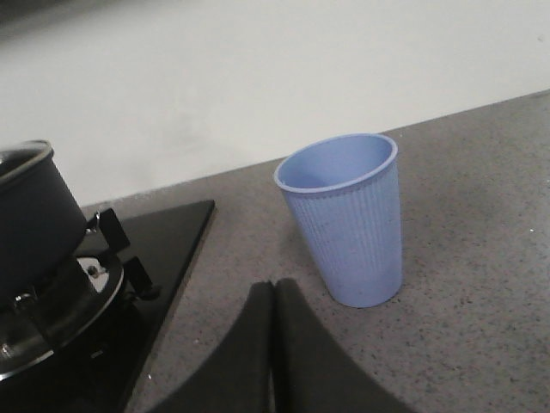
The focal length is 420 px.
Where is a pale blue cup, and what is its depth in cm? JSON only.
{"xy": [348, 219], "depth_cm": 25.2}
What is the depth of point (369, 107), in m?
0.571
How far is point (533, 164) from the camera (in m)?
0.397
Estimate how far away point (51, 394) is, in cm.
30.7
